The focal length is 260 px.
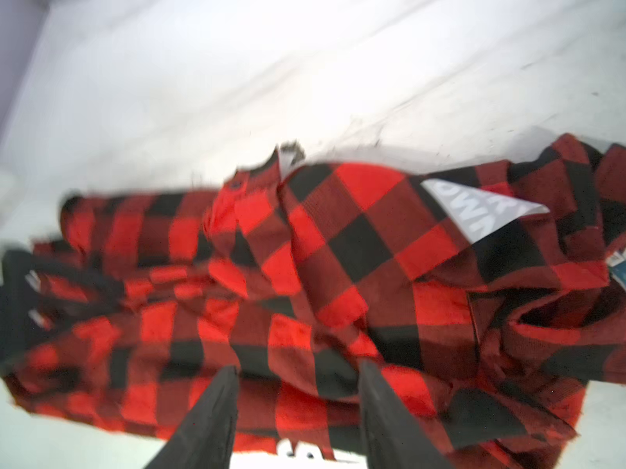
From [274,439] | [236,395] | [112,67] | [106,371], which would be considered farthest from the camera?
[112,67]

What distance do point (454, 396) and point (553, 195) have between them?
0.157 metres

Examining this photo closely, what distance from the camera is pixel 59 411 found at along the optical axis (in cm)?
24.9

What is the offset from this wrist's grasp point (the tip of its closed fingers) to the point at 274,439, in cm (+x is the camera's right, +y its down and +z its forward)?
(-2.4, 10.4, 11.6)

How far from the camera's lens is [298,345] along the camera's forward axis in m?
0.210

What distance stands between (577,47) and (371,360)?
0.321 metres

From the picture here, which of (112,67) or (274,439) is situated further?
(112,67)

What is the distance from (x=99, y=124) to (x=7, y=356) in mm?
341

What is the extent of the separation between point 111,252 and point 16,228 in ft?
0.710

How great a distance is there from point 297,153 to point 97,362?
299mm

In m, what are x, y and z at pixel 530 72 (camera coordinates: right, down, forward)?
(0.201, -0.142, 0.256)

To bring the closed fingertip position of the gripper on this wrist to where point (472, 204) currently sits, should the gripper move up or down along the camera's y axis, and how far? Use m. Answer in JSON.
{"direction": "up", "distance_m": 0.068}

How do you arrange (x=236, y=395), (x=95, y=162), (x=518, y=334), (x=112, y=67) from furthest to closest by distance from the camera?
1. (x=112, y=67)
2. (x=95, y=162)
3. (x=518, y=334)
4. (x=236, y=395)

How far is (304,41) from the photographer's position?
1.032 feet

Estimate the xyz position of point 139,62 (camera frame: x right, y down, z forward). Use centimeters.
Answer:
(-25.7, -23.8, 36.7)

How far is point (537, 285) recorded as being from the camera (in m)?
0.187

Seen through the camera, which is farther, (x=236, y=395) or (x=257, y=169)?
(x=257, y=169)

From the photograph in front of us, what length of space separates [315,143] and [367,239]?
0.130 m

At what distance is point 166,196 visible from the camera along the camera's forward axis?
28.9 centimetres

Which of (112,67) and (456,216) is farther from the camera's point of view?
(112,67)

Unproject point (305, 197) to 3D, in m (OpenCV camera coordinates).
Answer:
(-0.007, -0.030, 0.222)

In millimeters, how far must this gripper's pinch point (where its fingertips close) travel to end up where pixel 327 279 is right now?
113

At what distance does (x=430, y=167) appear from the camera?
0.256 m

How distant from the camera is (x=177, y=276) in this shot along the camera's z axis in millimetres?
257

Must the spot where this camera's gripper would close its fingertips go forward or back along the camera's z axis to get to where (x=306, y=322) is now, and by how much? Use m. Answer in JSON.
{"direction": "forward", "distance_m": 0.102}

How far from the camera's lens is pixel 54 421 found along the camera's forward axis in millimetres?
279

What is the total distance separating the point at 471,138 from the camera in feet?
0.834
